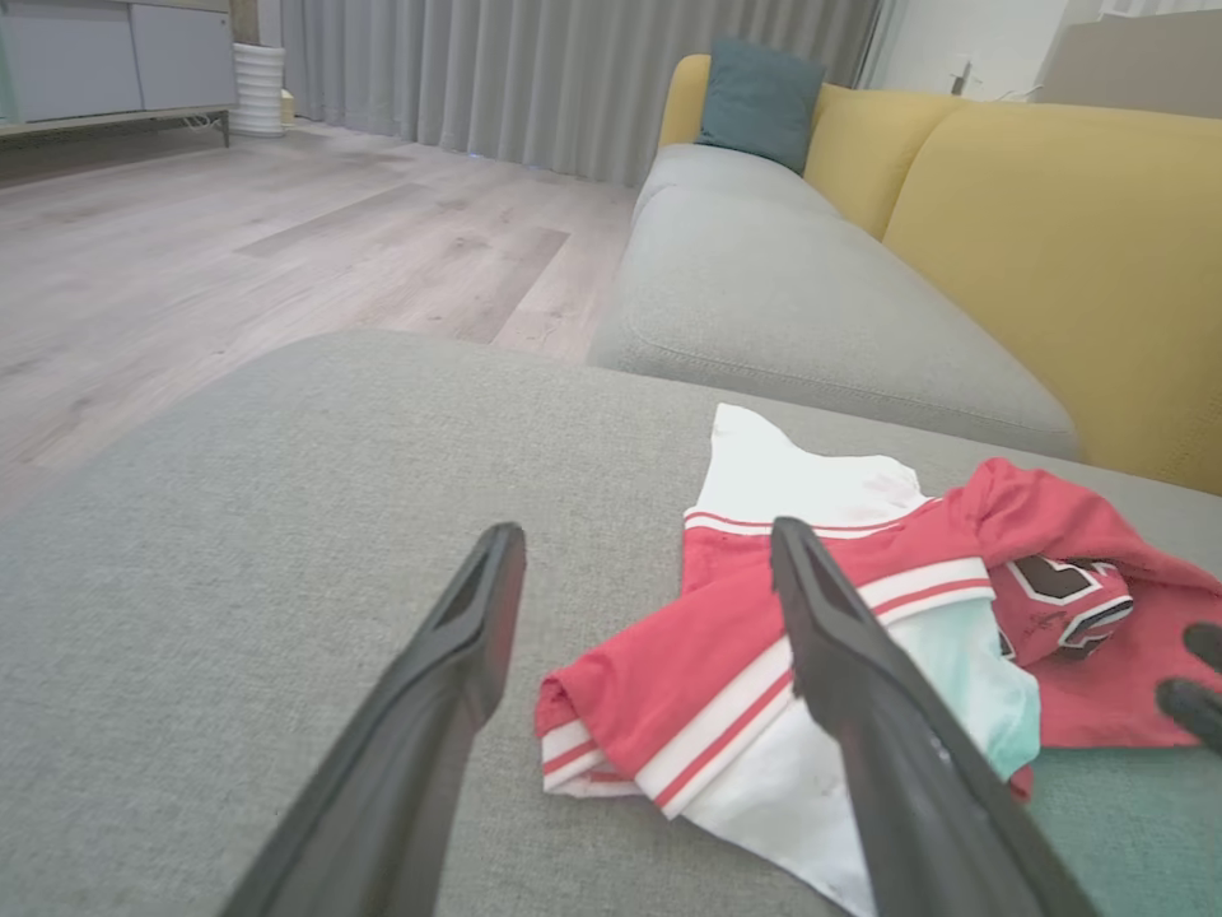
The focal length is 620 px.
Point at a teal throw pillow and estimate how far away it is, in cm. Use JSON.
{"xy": [765, 80], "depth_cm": 239.7}
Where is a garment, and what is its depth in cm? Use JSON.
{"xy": [675, 724], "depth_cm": 19.7}
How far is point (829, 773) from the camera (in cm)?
20.0
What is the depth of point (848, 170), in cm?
192.4
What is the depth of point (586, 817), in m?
0.19
